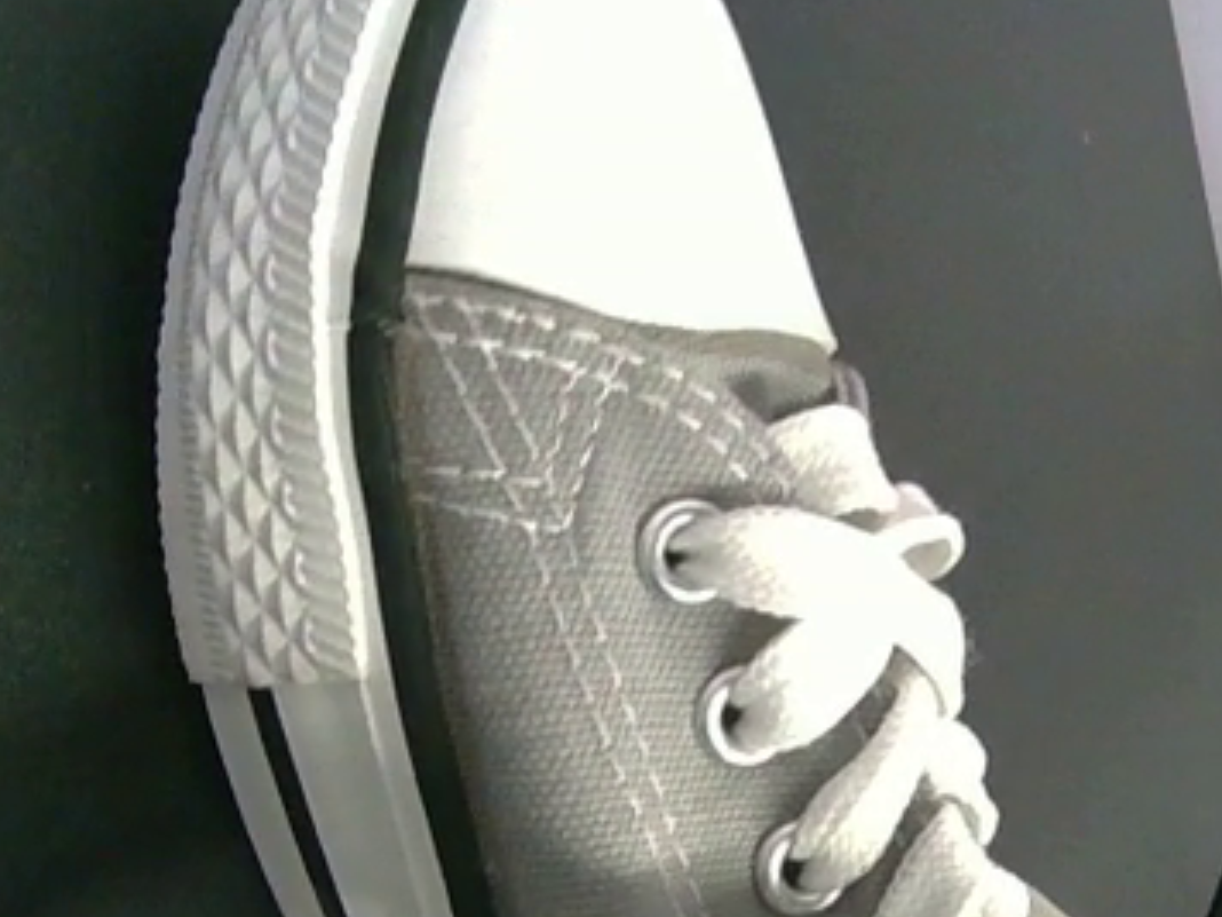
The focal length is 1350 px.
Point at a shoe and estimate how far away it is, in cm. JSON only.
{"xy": [574, 647], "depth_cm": 11.6}
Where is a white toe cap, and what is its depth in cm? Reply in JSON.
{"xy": [598, 173], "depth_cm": 12.6}
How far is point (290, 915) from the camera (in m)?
0.131
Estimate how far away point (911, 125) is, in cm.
30.9
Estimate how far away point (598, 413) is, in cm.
11.7
